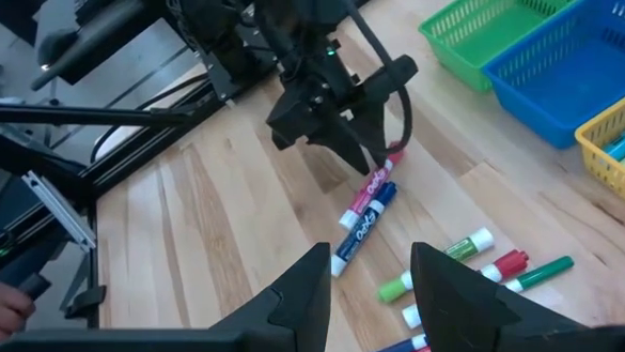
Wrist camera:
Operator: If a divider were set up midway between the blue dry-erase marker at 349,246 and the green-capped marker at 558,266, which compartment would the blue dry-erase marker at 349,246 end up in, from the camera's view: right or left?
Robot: left
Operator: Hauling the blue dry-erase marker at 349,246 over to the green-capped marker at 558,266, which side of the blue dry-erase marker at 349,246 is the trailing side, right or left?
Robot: left
